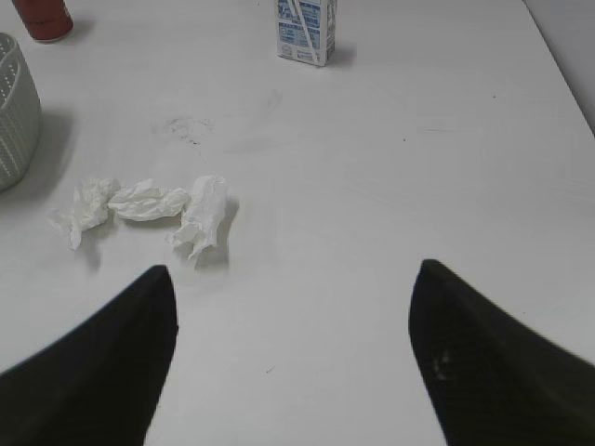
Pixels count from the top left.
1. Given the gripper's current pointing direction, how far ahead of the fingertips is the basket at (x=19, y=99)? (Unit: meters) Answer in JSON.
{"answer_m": 0.333}
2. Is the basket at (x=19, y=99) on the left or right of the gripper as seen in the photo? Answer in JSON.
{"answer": "left"}
